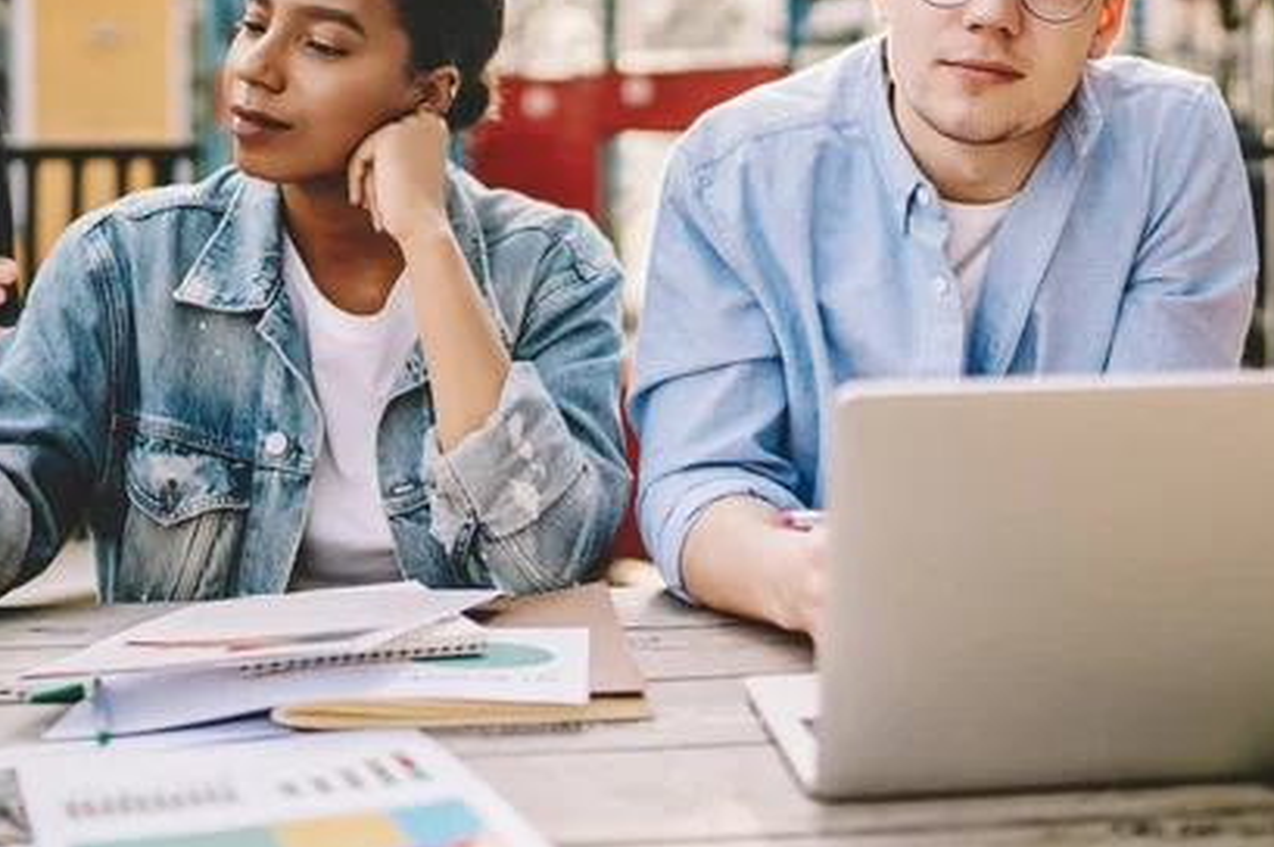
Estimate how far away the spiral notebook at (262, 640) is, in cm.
131.6
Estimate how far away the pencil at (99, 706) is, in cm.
121.1
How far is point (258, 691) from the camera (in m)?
1.258
